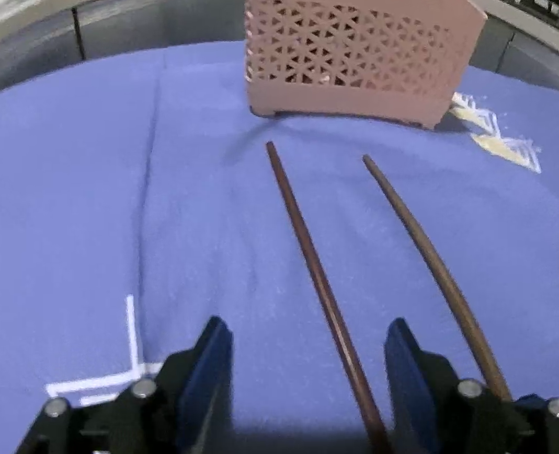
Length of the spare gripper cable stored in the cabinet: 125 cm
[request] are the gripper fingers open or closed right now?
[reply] open
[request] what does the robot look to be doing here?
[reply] It looks set to pick up the thin brown sticks, probably to put them in the pink basket.
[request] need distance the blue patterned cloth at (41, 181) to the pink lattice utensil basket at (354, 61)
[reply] It's about 22.4 centimetres.
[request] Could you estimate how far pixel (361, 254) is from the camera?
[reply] I'd estimate 15.2 centimetres.
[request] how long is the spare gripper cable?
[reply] 125 cm
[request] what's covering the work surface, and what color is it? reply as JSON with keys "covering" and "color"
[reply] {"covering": "cloth", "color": "blue"}
